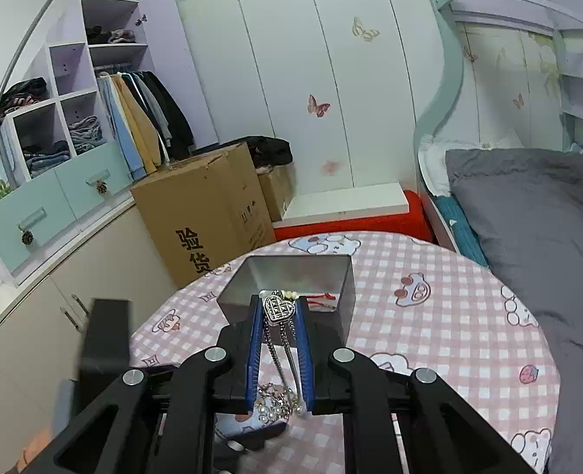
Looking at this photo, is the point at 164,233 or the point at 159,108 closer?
the point at 164,233

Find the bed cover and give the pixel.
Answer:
(539, 232)

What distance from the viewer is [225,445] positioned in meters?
0.132

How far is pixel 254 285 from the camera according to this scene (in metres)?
0.375

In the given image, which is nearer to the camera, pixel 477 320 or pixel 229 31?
pixel 477 320

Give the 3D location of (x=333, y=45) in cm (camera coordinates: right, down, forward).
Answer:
(22.6, -97.4, 110.8)

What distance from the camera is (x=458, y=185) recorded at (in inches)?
37.89

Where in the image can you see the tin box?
(291,285)

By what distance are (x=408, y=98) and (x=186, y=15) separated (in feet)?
4.446

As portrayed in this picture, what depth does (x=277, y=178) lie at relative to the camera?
4.361 feet

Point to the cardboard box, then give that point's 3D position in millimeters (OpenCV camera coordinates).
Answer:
[199,215], at (-335, -80, 947)

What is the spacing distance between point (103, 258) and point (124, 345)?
3.214ft

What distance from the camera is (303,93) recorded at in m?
1.282

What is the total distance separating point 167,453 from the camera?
3.9cm

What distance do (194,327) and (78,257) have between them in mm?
724

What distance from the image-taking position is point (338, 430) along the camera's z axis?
0.194m

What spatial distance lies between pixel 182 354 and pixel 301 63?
1.393 meters

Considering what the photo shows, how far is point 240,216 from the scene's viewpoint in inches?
38.81

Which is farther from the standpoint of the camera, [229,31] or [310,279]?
[229,31]

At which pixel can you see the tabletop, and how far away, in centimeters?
(452, 337), 24.3 centimeters

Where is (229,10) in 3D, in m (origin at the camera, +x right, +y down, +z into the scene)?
(-0.320, -1.258, 1.070)
